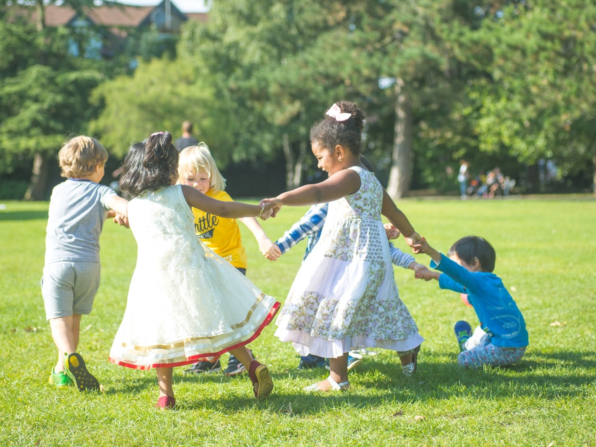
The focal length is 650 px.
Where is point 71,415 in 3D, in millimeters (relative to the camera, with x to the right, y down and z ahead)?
(-1222, 1039, 3601)

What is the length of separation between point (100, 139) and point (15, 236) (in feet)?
64.1

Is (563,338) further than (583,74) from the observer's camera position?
No

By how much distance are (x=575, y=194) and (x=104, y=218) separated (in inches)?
1223

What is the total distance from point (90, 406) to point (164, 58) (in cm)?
3072

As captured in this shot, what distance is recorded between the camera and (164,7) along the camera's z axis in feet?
154

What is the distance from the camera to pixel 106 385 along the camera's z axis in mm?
4234

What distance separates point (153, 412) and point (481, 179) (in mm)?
30504

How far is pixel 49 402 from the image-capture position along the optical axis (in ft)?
12.5

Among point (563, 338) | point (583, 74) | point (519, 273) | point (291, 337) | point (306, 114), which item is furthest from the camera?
point (306, 114)

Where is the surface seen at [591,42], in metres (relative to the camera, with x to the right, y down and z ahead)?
(8.20, -5.06, 17.81)

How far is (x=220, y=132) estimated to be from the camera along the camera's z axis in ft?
101

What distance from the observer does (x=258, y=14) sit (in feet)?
108

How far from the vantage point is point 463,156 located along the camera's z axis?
3450 centimetres

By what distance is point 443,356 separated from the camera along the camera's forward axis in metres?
4.67

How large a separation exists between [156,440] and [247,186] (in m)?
34.5

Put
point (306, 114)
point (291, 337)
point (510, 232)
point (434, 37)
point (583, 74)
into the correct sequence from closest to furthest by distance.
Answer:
point (291, 337), point (510, 232), point (583, 74), point (434, 37), point (306, 114)

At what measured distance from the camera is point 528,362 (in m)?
4.41

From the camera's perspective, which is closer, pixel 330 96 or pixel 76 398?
pixel 76 398

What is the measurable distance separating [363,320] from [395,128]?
101 feet

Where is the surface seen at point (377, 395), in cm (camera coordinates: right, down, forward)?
(47, 101, 380)

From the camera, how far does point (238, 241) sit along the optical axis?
458cm

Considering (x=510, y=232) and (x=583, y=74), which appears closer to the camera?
(x=510, y=232)
